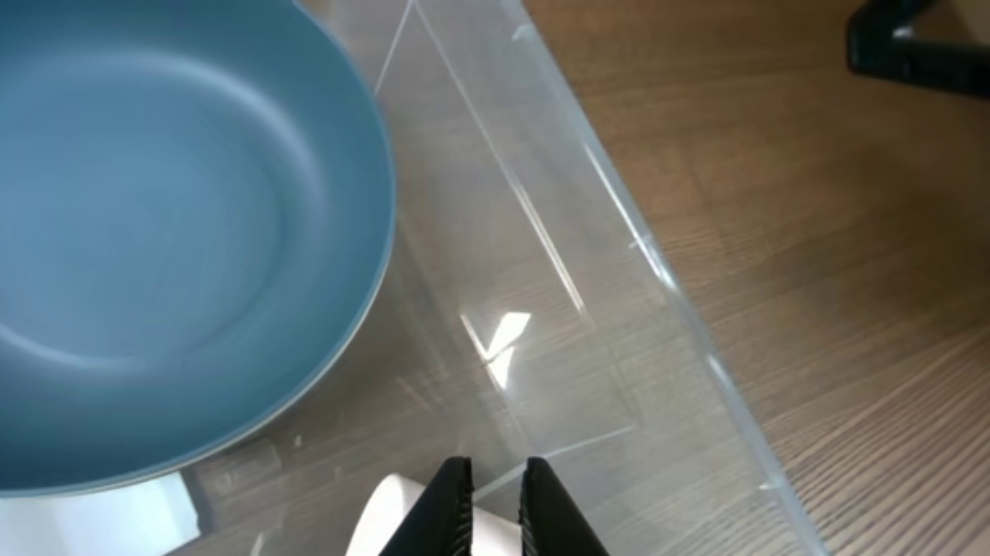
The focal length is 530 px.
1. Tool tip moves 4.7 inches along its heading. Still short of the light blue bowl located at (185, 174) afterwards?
Yep.
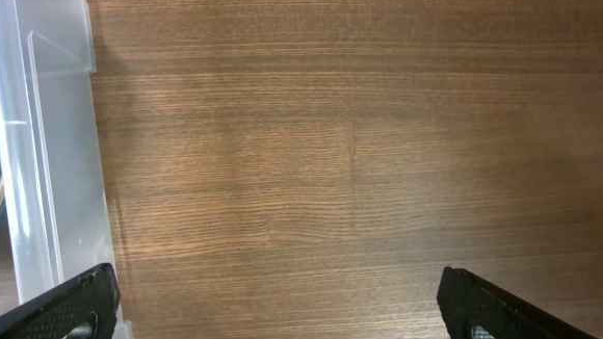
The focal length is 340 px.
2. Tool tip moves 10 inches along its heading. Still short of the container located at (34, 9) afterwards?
Nope.
